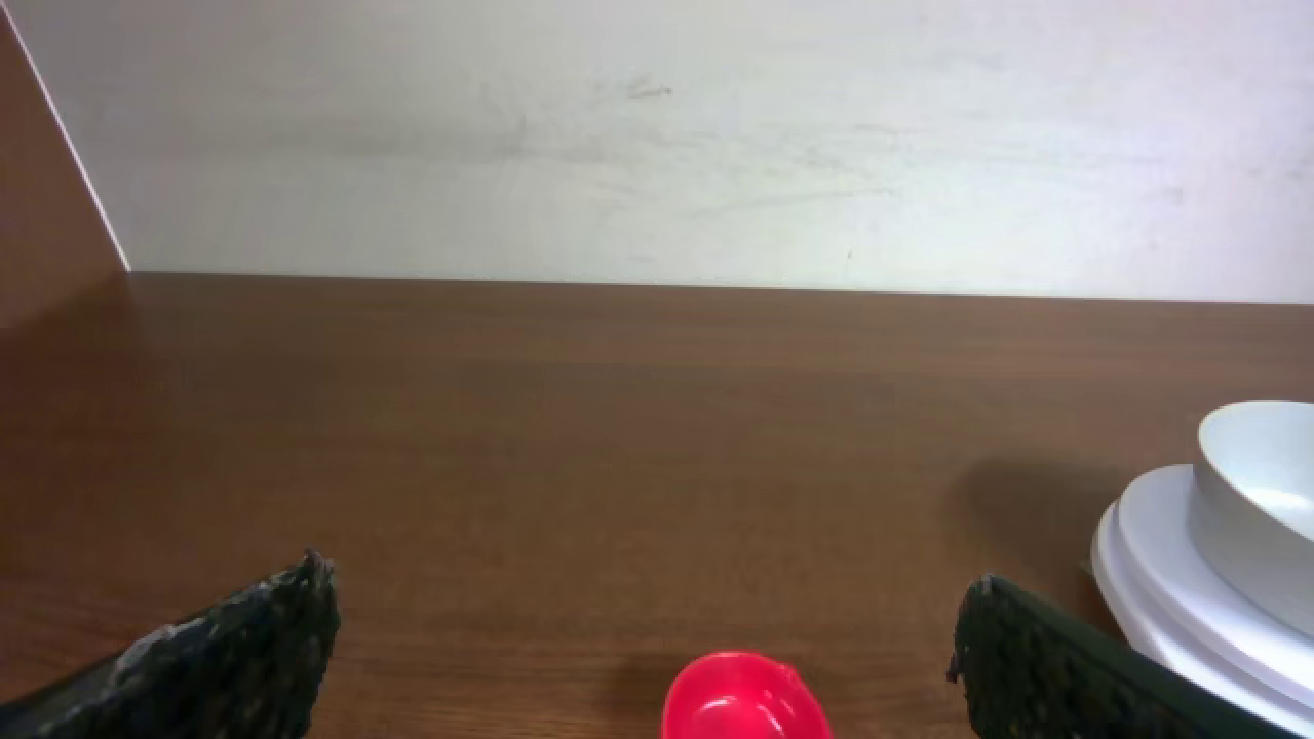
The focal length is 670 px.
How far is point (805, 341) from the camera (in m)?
0.535
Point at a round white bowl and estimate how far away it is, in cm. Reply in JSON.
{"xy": [1276, 545], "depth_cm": 23.7}
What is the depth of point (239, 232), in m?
0.629
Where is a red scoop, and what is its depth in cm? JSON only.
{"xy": [736, 698], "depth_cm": 24.6}
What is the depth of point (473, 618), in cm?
29.8
